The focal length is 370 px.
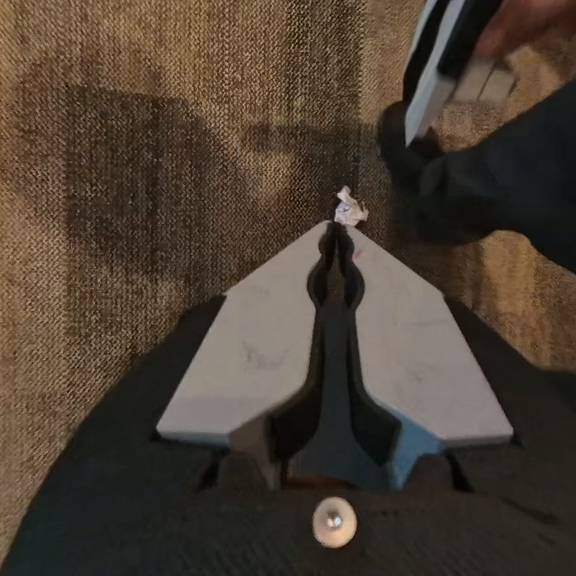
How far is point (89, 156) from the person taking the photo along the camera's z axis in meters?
0.65

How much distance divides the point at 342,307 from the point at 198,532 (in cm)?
65.7

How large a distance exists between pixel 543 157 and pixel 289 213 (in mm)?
458

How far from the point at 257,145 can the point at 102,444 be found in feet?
2.23

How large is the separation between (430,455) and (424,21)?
298 mm

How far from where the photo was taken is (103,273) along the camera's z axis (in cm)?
59.4

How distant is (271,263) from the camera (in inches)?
4.27

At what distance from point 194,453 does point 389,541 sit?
34mm

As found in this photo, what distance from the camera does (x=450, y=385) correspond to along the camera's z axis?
0.231 feet

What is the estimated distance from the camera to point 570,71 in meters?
0.72

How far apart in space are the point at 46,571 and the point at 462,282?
32.75 inches

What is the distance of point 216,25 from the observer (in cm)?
64.4

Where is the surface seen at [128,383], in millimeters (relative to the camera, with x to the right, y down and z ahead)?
(-30, 18, 80)

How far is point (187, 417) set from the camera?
7.2 cm

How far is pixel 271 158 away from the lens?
0.69m

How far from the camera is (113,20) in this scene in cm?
62.5

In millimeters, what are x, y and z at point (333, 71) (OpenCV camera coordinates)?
(90, -418, 678)

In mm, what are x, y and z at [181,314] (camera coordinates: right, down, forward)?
(-179, 41, 694)
